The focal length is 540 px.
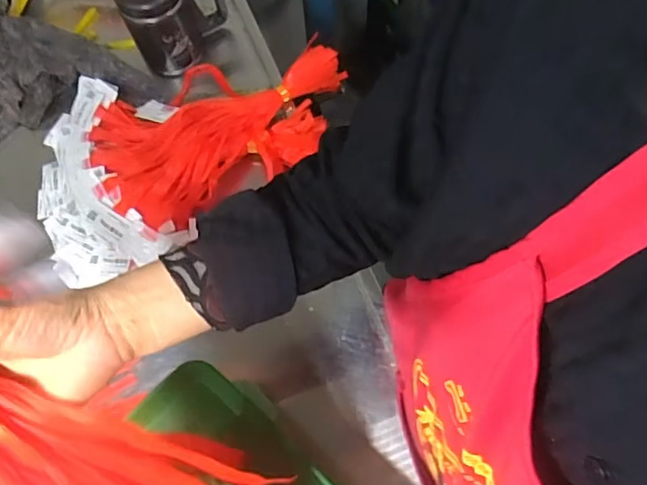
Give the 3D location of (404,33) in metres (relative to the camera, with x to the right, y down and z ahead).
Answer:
(0.209, -0.539, 1.389)

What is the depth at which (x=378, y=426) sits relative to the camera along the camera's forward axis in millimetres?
663

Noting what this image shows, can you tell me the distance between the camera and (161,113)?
0.818 m

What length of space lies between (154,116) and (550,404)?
72.5 cm

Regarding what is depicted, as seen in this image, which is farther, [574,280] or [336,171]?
[336,171]

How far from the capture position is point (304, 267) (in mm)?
411

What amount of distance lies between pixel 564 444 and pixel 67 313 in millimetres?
305

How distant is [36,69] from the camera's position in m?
0.793

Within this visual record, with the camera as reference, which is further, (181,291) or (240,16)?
(240,16)

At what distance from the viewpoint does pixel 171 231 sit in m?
0.723

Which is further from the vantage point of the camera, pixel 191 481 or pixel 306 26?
pixel 306 26

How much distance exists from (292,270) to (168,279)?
90 mm

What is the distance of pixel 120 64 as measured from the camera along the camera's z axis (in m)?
0.819

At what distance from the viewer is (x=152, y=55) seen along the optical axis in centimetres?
86.8

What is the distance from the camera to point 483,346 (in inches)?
11.80

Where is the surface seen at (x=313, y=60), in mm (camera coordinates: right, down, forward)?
(-15, -268, 794)

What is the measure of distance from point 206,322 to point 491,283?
8.40 inches

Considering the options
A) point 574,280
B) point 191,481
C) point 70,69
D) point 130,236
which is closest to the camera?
point 574,280

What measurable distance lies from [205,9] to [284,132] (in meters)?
0.327

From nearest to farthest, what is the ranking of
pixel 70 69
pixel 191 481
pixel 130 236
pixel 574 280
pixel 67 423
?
1. pixel 574 280
2. pixel 67 423
3. pixel 191 481
4. pixel 130 236
5. pixel 70 69

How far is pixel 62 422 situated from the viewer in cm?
36.6

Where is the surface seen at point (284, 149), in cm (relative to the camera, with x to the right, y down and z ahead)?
(-5.5, -13.0, 75.2)

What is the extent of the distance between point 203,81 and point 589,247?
2.505 feet
